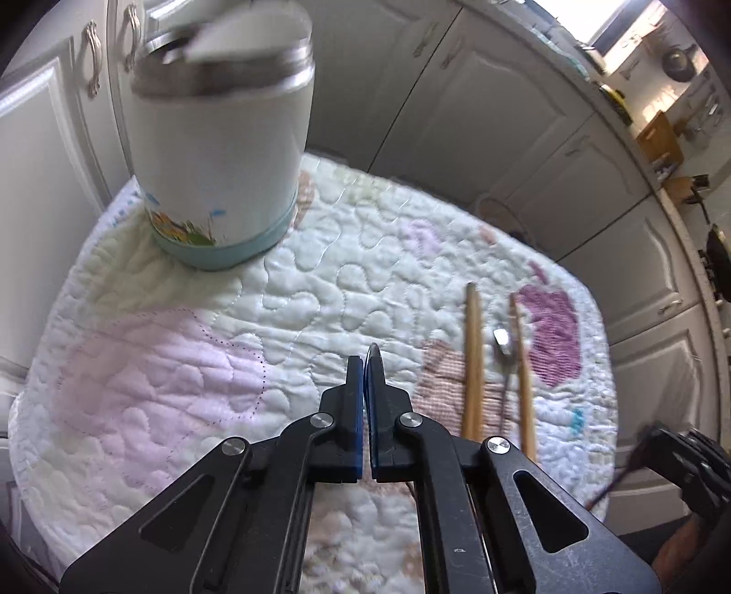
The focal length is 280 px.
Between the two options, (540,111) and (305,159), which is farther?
(540,111)

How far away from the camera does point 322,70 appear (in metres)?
0.53

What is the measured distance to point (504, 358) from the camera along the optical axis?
210 millimetres

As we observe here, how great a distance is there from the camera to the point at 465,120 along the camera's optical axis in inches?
24.09

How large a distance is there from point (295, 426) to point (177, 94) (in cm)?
11.9

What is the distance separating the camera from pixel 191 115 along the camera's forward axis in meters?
0.07

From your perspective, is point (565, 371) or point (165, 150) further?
point (565, 371)

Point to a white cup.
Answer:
(219,151)

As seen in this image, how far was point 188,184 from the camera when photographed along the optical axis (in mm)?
99

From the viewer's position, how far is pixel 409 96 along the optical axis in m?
0.58

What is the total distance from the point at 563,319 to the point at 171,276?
37.3cm

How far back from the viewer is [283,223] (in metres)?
0.17

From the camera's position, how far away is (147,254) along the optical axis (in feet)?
0.47

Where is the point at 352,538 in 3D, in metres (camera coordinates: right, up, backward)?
(-0.005, -0.138, -0.119)

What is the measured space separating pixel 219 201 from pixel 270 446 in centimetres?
10.6

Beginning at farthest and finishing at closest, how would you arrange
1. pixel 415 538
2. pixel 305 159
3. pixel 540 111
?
pixel 540 111 → pixel 305 159 → pixel 415 538

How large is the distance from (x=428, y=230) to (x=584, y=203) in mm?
952

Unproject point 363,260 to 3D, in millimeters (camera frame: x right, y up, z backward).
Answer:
(1, 27, -197)
